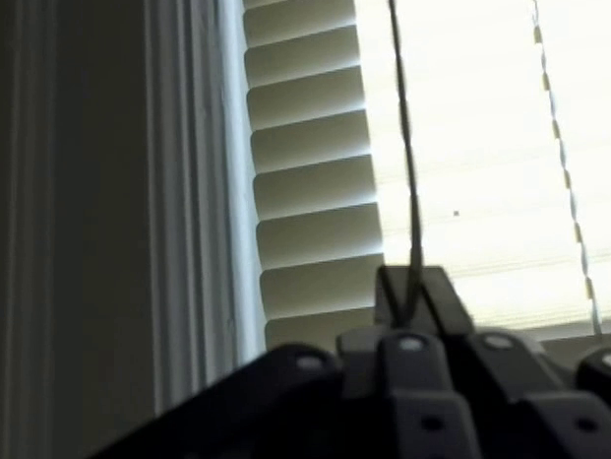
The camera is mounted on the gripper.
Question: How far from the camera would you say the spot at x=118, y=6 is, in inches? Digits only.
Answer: 12.6

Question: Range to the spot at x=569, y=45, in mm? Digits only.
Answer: 312

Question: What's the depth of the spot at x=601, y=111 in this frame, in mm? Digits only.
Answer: 301

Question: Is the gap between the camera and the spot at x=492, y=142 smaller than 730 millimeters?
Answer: Yes

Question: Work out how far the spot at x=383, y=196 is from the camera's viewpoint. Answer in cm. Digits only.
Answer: 30.2

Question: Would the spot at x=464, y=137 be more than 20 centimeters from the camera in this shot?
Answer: Yes

